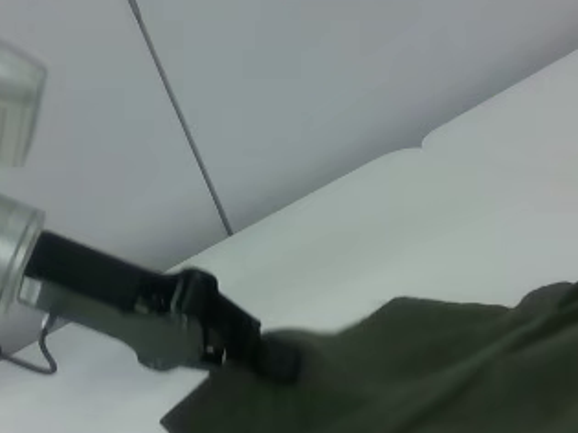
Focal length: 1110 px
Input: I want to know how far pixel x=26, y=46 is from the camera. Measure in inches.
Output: 31.4 in
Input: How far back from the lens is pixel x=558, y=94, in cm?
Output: 87.7 cm
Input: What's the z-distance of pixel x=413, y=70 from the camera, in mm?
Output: 931 mm
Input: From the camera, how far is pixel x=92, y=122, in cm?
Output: 83.4 cm
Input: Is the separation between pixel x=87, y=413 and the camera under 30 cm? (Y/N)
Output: N
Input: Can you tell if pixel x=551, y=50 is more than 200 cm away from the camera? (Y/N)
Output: N
